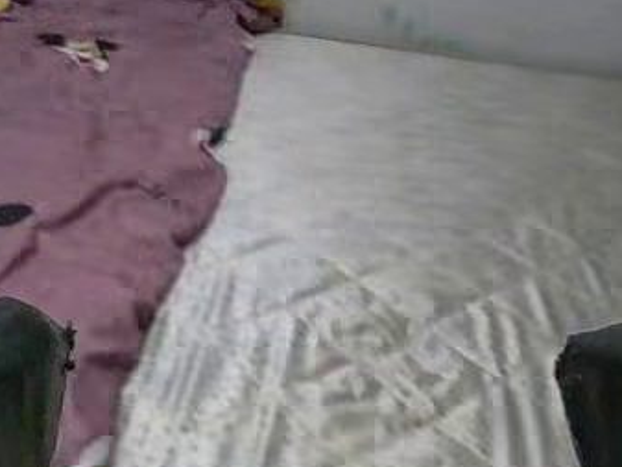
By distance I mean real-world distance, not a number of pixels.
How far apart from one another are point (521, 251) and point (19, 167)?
1.968 feet

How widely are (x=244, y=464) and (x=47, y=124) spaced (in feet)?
1.966

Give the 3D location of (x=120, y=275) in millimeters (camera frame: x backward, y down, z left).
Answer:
(-708, 41, 181)

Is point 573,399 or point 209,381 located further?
point 209,381

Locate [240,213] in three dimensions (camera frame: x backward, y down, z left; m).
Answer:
(-0.895, -0.022, 0.083)

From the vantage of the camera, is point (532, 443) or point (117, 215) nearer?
point (532, 443)

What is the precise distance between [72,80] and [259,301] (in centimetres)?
53.8

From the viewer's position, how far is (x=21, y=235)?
2.508ft

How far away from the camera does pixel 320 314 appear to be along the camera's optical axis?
0.745 m

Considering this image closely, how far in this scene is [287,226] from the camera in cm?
88.3

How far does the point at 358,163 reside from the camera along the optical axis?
1.043 metres

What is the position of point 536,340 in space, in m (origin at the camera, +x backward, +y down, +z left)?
(-0.754, 0.108, -0.221)

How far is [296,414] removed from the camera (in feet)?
2.047

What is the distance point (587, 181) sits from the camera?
42.77 inches

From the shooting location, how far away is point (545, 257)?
89.4 centimetres

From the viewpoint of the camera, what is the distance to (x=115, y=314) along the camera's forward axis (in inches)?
25.51

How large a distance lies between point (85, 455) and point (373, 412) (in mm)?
246

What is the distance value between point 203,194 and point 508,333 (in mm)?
380

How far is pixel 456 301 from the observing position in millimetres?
793

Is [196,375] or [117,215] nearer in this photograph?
[196,375]

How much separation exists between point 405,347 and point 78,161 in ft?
1.508

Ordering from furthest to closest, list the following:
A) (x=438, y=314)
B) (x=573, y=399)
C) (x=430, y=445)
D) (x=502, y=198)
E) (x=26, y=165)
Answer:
(x=502, y=198)
(x=26, y=165)
(x=438, y=314)
(x=430, y=445)
(x=573, y=399)

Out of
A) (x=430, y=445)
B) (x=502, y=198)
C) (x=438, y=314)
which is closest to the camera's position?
(x=430, y=445)
